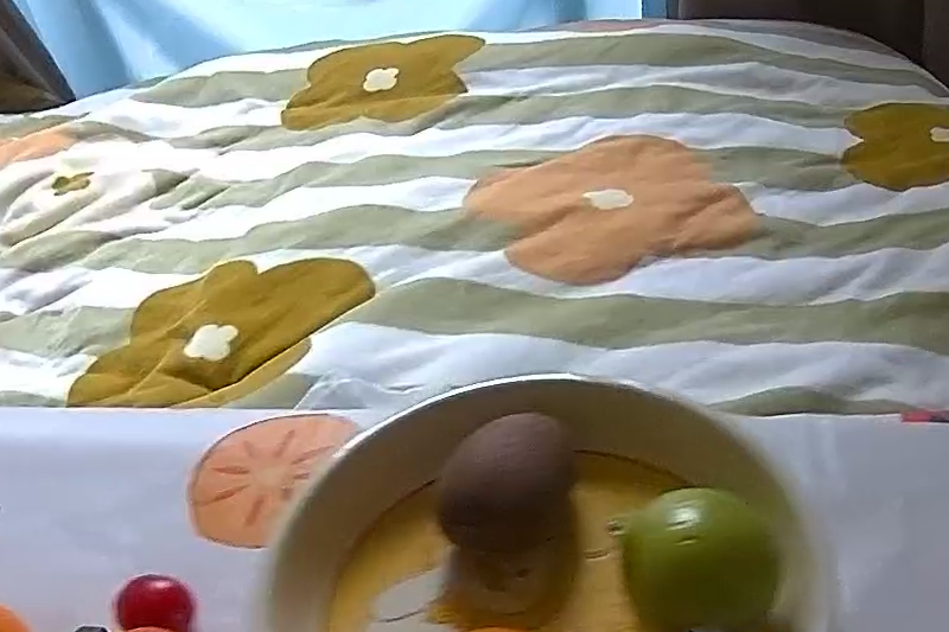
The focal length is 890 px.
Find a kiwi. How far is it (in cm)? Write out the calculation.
Position in the image: (501, 493)
Edge pixels: (505, 416), (505, 554)
Size in pixels = 554 - 416 = 138 px
Actual size: about 5.4 cm
Depth = focal length * actual size / size in pixels = 890 * 5.4 / 138 = 34.8 cm
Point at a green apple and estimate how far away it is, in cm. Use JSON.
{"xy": [699, 551], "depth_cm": 26.5}
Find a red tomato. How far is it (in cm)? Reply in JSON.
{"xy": [152, 600], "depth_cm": 33.4}
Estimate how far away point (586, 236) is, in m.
0.820
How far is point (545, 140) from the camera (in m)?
0.977
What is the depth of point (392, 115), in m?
1.099
